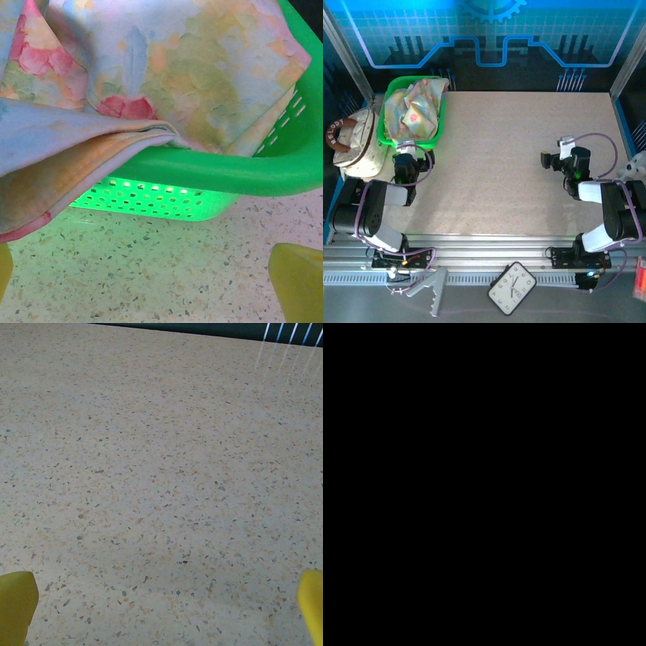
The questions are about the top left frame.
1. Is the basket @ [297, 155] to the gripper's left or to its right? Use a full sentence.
To line up with the basket @ [297, 155], the gripper must shift right.
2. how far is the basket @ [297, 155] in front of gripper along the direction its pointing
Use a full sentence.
The forward distance from the fingertips along the approach axis to the basket @ [297, 155] is 1.1 in.
